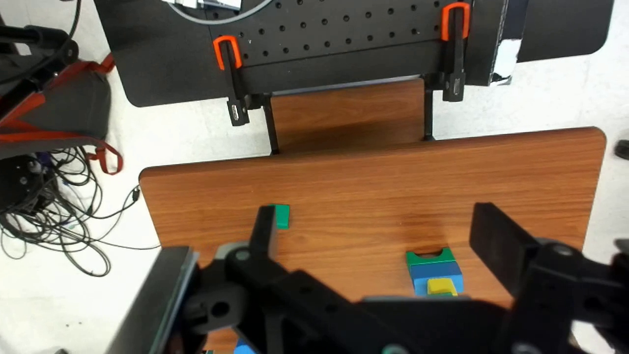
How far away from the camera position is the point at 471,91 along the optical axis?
3.750ft

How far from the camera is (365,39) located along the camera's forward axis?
0.426 m

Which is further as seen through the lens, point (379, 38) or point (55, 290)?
point (55, 290)

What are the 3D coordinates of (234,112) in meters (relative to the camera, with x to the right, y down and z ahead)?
(-0.099, -0.082, 0.449)

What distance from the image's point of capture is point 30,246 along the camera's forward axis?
152.5 centimetres

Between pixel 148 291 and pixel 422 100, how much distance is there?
1.086 meters

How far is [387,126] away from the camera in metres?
1.114

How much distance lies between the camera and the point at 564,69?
1.098m

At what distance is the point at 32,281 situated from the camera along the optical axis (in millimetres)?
1622

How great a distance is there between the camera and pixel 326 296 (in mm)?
89

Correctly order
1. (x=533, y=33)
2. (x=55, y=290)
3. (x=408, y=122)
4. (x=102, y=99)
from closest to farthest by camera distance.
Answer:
(x=533, y=33) → (x=408, y=122) → (x=102, y=99) → (x=55, y=290)

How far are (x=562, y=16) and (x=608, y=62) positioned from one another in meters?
0.914

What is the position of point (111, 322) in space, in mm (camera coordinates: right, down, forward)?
(-963, 688, 1711)

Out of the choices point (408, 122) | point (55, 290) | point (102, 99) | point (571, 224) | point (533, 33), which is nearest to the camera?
point (533, 33)

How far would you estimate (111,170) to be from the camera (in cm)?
132.9

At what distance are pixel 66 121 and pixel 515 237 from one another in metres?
1.306

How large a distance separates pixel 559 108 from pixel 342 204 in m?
1.026

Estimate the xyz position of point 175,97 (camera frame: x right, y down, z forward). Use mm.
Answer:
(-187, -108, 485)

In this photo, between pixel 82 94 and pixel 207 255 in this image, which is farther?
pixel 82 94

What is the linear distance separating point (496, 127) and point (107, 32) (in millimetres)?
1125

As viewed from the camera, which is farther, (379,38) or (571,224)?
(571,224)

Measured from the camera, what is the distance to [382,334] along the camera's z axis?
74 mm

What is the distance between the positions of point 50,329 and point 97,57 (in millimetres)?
1424
